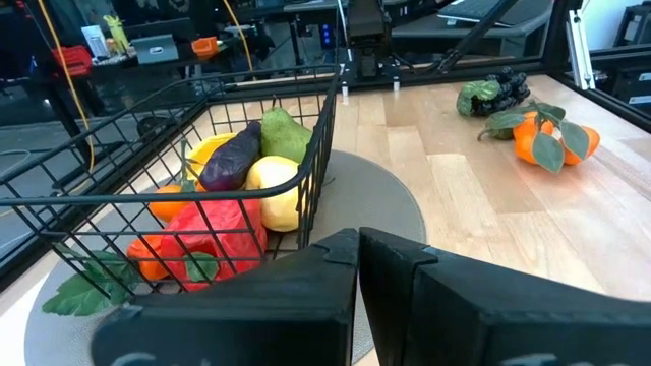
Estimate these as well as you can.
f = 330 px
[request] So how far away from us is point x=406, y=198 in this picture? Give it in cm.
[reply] It's about 36.6cm away.
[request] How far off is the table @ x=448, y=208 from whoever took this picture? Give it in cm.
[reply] Estimated at 34.4cm.
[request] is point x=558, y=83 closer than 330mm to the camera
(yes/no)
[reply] No.
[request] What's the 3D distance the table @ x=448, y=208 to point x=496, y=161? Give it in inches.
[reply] Somewhere around 4.9in.
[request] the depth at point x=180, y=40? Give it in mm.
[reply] 2146mm from the camera.
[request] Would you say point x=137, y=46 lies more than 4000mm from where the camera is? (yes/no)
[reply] No.
